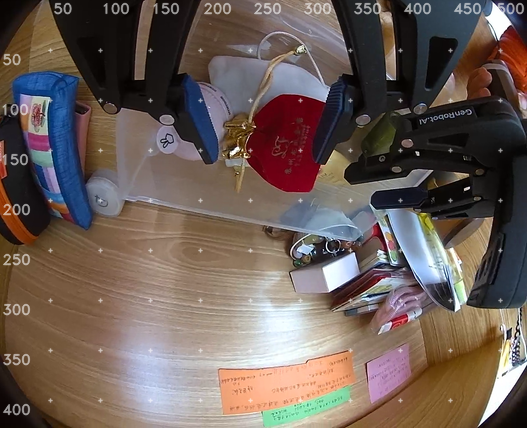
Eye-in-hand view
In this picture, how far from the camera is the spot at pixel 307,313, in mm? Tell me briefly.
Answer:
265 millimeters or so.
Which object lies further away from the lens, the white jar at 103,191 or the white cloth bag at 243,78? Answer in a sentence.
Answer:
That would be the white jar.
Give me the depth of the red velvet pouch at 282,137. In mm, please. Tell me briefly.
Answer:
Depth: 131 millimeters.
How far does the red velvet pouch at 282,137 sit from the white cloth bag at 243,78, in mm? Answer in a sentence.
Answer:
It comes to 54 millimeters.
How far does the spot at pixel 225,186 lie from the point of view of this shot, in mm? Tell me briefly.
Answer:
Around 189 millimeters.
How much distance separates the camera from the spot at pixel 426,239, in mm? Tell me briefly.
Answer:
Approximately 310 millimeters.
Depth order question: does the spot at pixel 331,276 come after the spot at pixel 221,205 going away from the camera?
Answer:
yes
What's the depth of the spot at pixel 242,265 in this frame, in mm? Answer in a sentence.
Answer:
It's roughly 272 millimeters from the lens.
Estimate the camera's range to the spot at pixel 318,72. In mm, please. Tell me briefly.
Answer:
136 millimeters.
